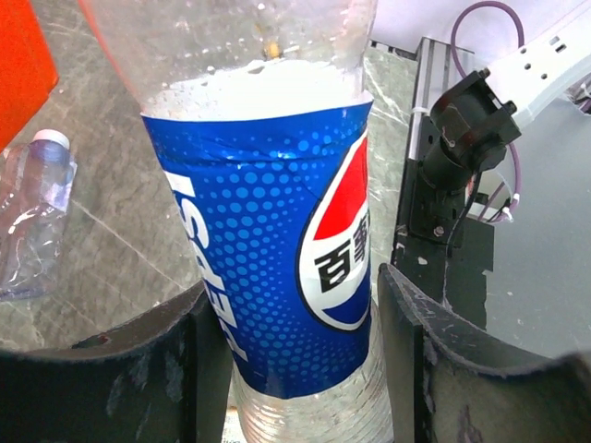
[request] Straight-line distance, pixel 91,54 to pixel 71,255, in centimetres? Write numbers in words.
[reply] twenty-nine centimetres
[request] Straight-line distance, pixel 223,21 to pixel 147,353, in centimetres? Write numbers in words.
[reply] six centimetres
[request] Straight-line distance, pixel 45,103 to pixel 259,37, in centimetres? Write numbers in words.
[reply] fifty-three centimetres
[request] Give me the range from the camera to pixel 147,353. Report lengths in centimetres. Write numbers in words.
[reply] seven centimetres
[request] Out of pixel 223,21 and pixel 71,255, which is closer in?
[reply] pixel 223,21
